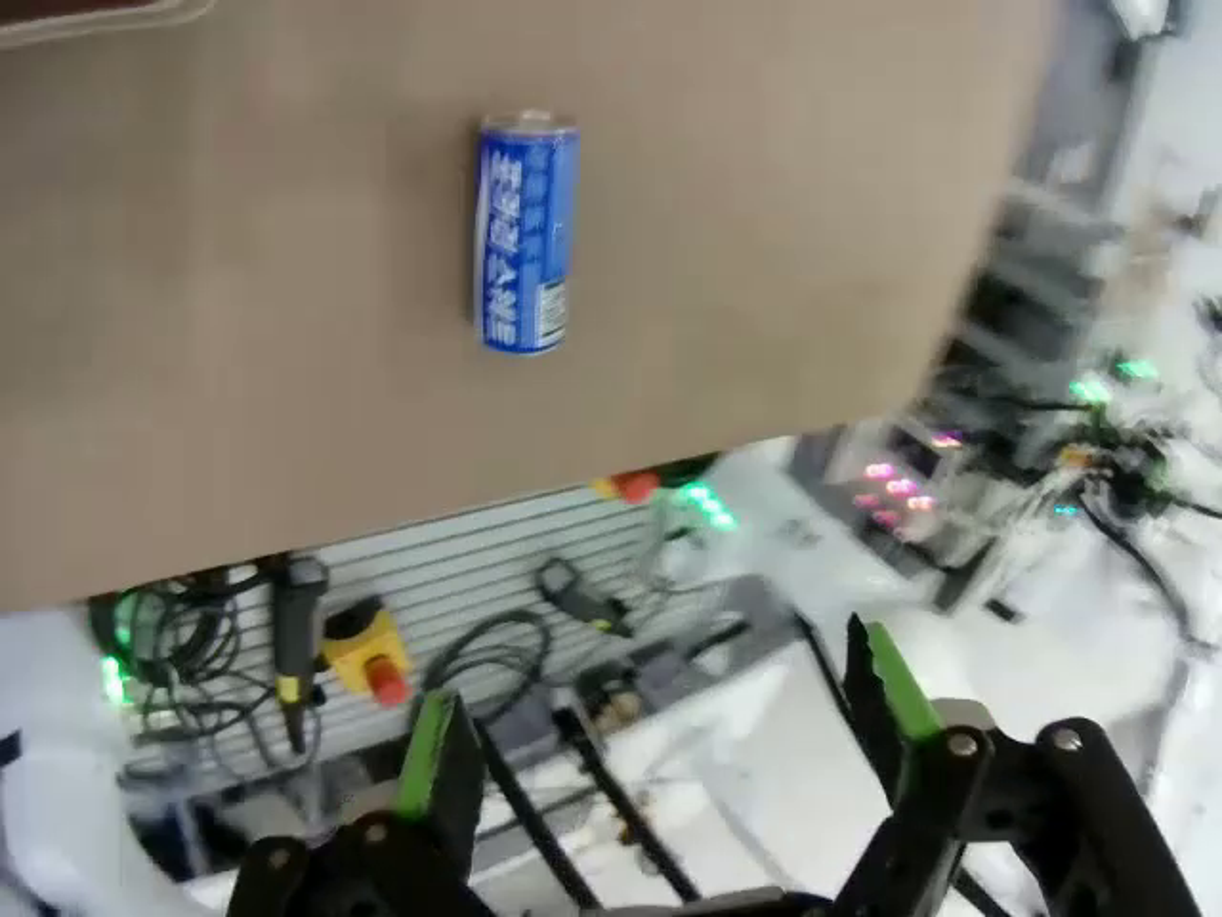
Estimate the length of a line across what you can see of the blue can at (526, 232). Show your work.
True span: about 5.1 cm
Edge pixels: (477, 230), (572, 235)
Span in pixels = sqrt((572 - 477)^2 + (235 - 230)^2) = 95 px
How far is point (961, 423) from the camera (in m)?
2.372
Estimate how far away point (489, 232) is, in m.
0.346
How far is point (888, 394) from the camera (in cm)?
79.3
